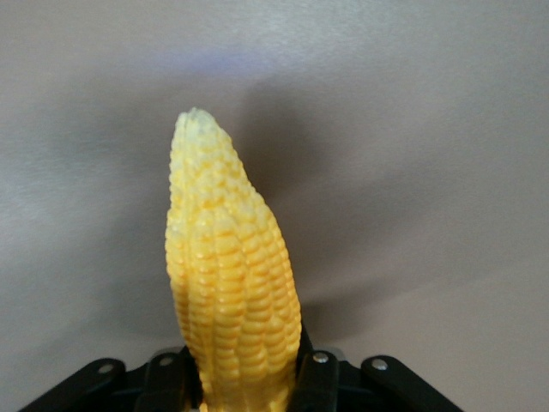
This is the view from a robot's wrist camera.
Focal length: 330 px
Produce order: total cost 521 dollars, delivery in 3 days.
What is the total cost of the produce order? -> The produce order costs 521 dollars in total.
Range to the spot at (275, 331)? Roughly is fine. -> 0.11 m.
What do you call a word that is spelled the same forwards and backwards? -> A word that reads the same in both directions is called a palindrome.
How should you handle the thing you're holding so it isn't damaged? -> Hold the corn firmly but gently, so that the kernels aren't crushed and it doesn't slip.
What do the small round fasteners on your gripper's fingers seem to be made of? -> Shiny metal, probably steel
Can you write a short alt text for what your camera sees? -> A peeled ear of corn stands upright between black gripper fingers against a plain grey background.
